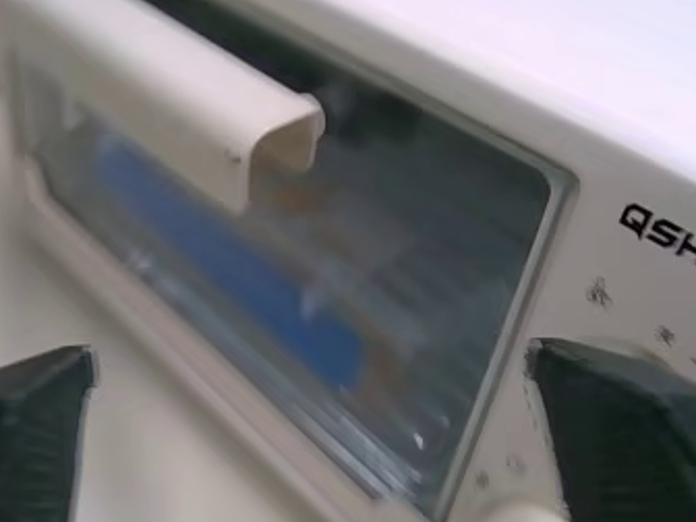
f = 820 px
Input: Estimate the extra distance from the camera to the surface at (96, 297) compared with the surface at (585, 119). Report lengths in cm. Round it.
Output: 21 centimetres
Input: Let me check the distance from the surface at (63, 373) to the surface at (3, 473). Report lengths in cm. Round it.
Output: 2 centimetres
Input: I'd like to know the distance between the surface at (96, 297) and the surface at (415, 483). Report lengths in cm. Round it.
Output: 19 centimetres
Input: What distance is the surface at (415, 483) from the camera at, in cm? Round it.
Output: 25 centimetres
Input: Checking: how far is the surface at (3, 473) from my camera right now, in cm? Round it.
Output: 7 centimetres
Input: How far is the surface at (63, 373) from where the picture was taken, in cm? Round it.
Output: 9 centimetres
